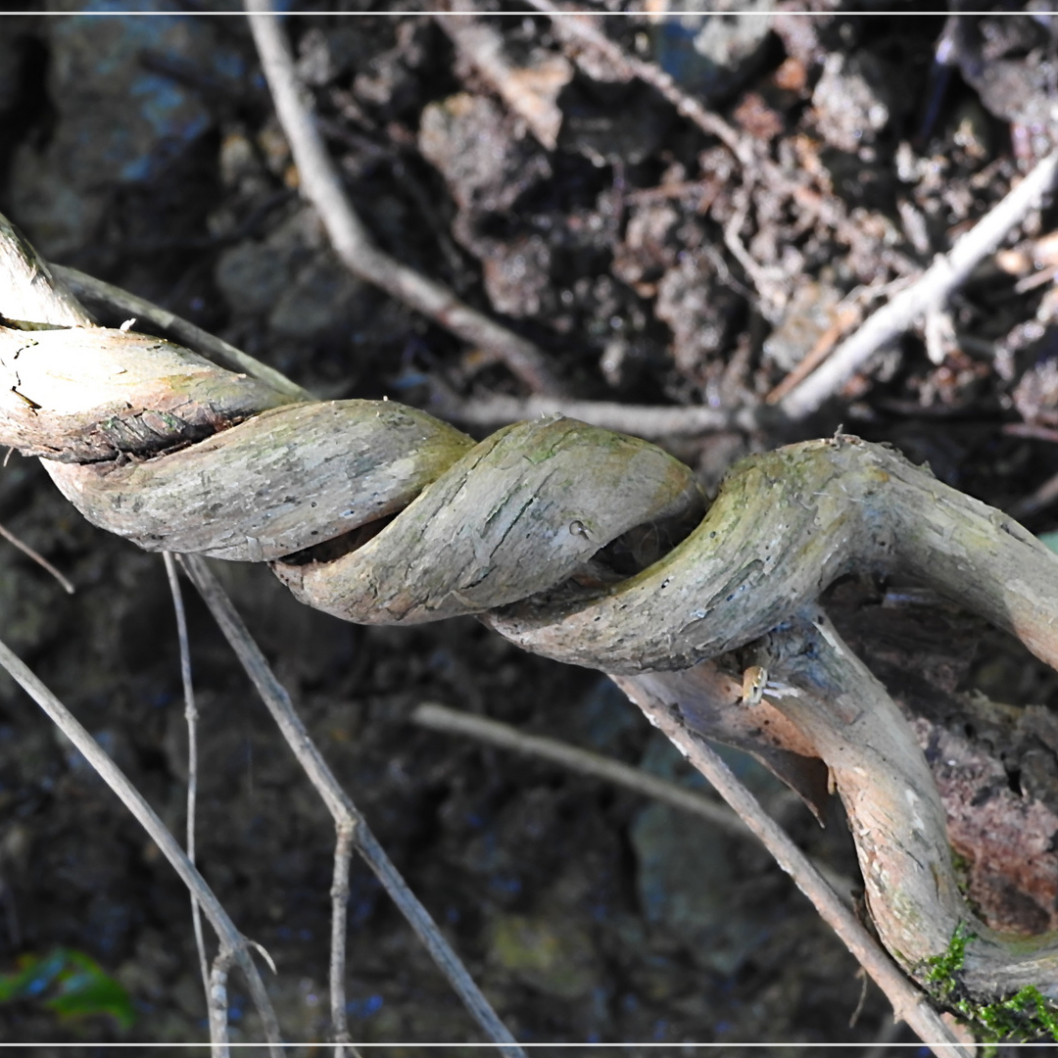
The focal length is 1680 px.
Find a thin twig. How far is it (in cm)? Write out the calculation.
Position in the image: (598, 769)
Edges: (420, 705), (851, 888)
Span in the image = sqrt((851 - 420)^2 + (888 - 705)^2) = 468 px
Actual span: about 22.5 cm
Distance = focal length * actual span / span in the image = 1680 * 22.5 / 468 = 80.8 cm
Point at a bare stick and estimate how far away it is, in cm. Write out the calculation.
Position in the image: (193, 772)
Edges: (168, 552), (215, 1047)
Span in the image = sqrt((215 - 168)^2 + (1047 - 552)^2) = 497 px
Actual span: about 17.3 cm
Distance = focal length * actual span / span in the image = 1680 * 17.3 / 497 = 58.5 cm
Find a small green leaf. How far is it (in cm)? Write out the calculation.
Position in the image: (90, 992)
Edges: (61, 975), (135, 1017)
Span in the image = sqrt((135 - 61)^2 + (1017 - 975)^2) = 85 px
Actual span: about 4.1 cm
Distance = focal length * actual span / span in the image = 1680 * 4.1 / 85 = 81.0 cm
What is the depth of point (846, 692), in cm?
51.6
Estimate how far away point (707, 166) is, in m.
0.806
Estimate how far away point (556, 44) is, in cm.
80.7
